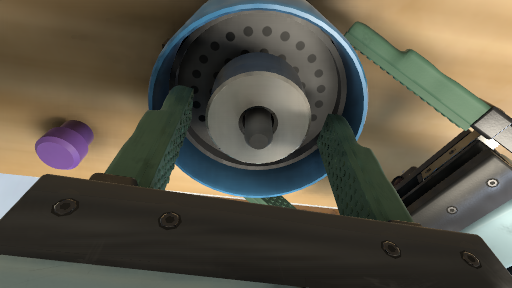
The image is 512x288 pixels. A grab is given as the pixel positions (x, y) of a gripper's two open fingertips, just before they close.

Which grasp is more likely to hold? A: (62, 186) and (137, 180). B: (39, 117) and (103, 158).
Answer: B

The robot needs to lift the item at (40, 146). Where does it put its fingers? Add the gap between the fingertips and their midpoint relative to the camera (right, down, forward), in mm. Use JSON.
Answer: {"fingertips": [[43, 114], [103, 155]], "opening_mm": 54, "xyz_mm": [-151, -6, 231]}

